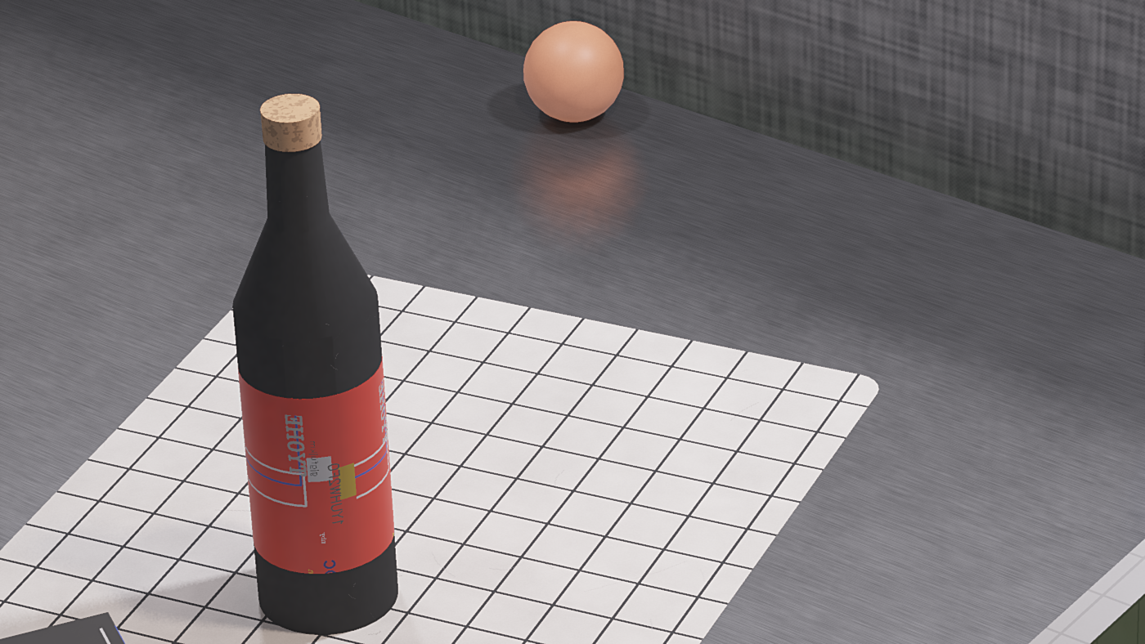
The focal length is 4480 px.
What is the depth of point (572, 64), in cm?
282.8
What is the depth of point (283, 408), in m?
2.32
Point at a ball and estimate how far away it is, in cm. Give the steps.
Pixel: (573, 71)
Edge pixels: (573, 21), (573, 121)
Apparent size = 121 - 21 = 100 px
True size ~ 6.3 cm
Depth = focal length * true size / apparent size = 4480 * 6.3 / 100 = 282.2 cm
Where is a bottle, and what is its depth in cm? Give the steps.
Pixel: (312, 399)
Edge pixels: (238, 369), (382, 359)
Apparent size = sqrt((382 - 238)**2 + (369 - 359)**2) = 144 px
True size ~ 7.5 cm
Depth = focal length * true size / apparent size = 4480 * 7.5 / 144 = 233.3 cm
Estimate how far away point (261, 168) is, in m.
2.83
